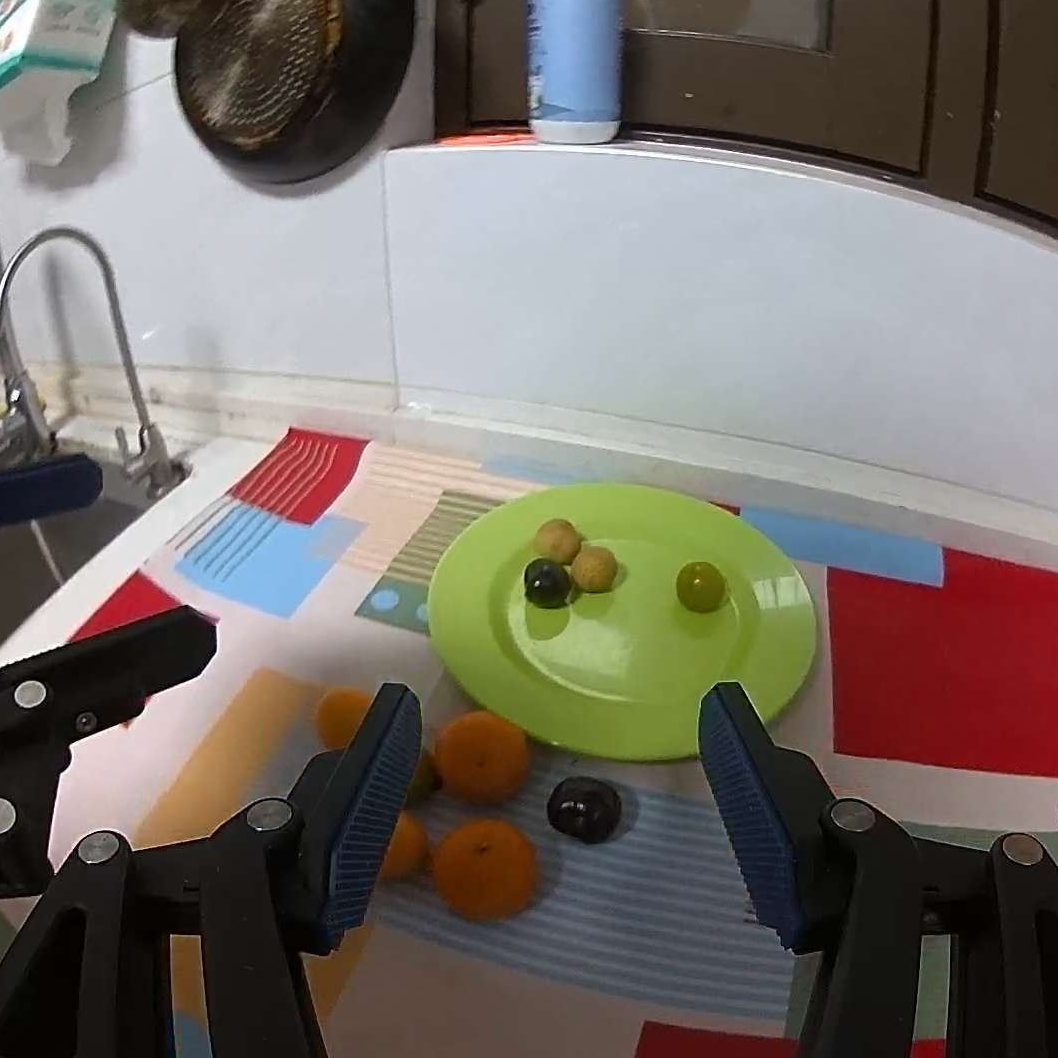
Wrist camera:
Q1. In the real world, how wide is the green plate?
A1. roughly 0.218 m

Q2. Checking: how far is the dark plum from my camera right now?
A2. Close to 0.234 m.

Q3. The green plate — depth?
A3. Its depth is about 0.318 m.

